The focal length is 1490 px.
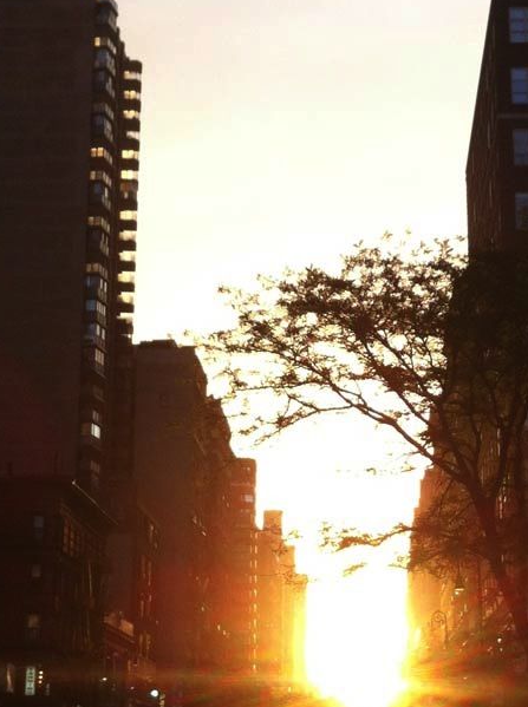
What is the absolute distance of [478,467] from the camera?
38875 millimetres

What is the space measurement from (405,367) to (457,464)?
3.13 metres

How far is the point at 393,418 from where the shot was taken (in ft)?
125

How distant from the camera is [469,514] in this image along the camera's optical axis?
4359 cm

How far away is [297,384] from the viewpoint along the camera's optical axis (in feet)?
124

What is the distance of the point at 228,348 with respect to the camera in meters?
37.8

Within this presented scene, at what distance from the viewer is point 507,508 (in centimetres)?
4856

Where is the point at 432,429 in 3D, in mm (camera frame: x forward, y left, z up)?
(38114, -4351, -1946)

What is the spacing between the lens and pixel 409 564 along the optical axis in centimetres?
3970

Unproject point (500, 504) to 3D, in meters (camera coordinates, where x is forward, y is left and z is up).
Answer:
(57.19, -9.15, -5.86)

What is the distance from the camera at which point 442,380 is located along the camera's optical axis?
3818cm

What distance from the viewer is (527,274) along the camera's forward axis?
38381 mm

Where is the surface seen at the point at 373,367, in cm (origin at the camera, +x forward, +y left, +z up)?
(3777, -280, -36)
